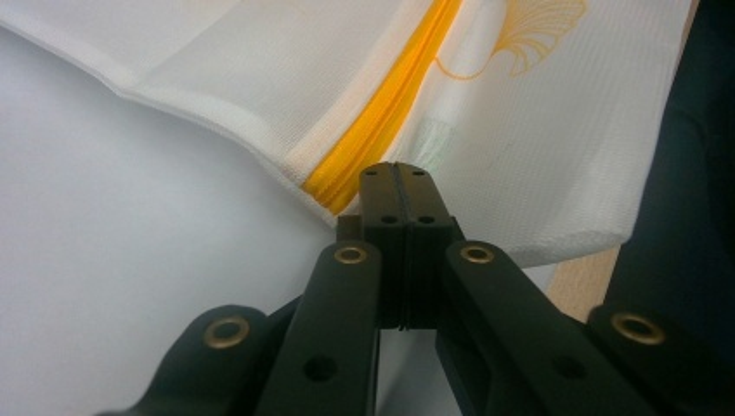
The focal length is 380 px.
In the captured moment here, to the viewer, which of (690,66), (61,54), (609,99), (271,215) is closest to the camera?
(609,99)

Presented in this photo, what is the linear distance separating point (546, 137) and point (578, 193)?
18mm

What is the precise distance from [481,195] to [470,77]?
0.182 ft

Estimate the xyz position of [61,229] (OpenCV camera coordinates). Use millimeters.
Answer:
(-89, 6, 108)

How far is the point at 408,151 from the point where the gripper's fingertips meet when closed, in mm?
19

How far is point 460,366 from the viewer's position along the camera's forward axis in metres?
0.071

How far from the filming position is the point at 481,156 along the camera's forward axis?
0.108 meters

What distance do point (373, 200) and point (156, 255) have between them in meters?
0.065

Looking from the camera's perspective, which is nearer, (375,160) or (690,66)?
(375,160)

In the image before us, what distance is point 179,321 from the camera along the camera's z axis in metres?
0.097

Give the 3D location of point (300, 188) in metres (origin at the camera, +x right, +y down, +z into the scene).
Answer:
(-0.019, -0.006, 0.109)

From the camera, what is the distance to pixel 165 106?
119mm

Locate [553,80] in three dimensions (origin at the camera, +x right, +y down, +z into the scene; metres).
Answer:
(0.051, -0.035, 0.102)

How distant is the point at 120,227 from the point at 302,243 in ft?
0.176

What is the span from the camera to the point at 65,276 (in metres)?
0.101

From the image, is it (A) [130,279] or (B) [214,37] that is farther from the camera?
(B) [214,37]

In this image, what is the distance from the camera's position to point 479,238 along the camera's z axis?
0.098m

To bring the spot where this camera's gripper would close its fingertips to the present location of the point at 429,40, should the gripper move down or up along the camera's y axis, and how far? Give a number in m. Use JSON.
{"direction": "up", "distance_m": 0.057}

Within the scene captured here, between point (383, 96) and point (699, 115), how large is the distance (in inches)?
7.27

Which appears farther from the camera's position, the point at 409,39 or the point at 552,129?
the point at 409,39

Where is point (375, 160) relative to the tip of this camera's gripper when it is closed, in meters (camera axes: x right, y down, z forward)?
(-0.002, -0.010, 0.006)

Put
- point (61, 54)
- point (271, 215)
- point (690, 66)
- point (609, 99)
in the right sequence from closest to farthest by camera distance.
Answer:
point (609, 99) < point (271, 215) < point (61, 54) < point (690, 66)

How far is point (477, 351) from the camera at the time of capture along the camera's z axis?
0.065m

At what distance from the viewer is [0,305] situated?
0.097 m

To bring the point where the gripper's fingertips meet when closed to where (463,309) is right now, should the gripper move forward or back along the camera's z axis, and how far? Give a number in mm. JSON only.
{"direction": "back", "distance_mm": 43}

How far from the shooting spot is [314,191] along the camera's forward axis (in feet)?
0.362

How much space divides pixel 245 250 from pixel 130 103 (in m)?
0.075
